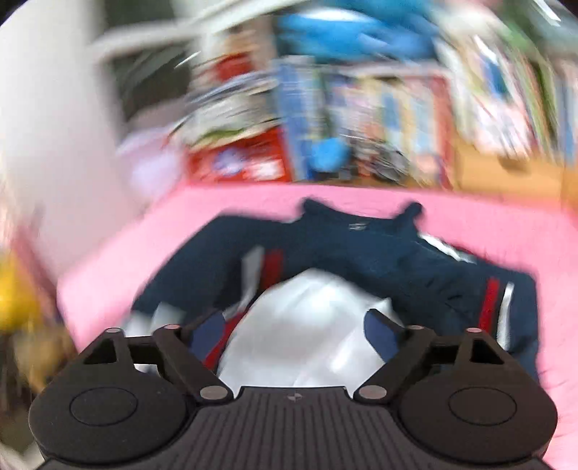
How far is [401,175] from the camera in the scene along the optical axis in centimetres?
50.0

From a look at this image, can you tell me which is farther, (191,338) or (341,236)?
(341,236)

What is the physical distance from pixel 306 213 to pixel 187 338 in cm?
29.2

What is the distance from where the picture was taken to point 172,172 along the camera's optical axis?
72.1 cm

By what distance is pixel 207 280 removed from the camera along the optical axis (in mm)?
292

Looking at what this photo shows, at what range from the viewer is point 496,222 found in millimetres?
321

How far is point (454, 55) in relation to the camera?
33.9 centimetres

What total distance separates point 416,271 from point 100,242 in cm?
70.6

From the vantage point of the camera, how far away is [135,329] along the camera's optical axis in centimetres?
26.8

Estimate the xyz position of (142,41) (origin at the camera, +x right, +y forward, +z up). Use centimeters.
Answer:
(-44.5, 51.5, 60.7)

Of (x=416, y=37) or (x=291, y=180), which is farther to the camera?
(x=291, y=180)

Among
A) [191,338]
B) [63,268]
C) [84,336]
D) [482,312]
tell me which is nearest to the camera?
[191,338]

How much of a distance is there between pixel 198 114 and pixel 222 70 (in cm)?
13.1

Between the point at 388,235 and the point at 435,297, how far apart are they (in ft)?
0.330

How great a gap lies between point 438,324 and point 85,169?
75.3 centimetres

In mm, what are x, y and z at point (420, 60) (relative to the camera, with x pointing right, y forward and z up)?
(229, 365, 346)

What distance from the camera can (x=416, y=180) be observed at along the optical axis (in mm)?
484

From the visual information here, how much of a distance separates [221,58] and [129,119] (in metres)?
0.301

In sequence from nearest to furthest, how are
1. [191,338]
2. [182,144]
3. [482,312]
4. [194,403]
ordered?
[194,403]
[191,338]
[482,312]
[182,144]

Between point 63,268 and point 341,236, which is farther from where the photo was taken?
point 63,268

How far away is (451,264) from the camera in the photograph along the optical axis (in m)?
0.226

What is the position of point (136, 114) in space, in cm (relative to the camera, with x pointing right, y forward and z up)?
(-44.2, 59.3, 37.9)

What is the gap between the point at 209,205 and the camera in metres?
0.577
